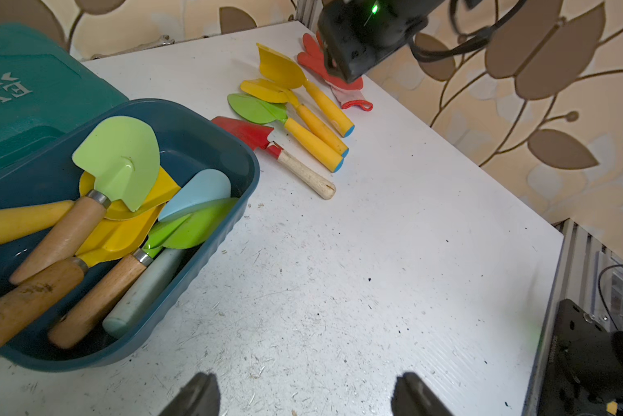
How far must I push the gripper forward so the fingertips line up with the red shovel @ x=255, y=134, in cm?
Roughly 34cm
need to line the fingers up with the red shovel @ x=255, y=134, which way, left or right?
Left
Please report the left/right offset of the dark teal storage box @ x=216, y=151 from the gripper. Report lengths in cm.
11cm to the left
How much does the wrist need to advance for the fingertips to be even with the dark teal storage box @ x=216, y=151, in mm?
Roughly 268mm
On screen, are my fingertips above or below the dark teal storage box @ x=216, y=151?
Below
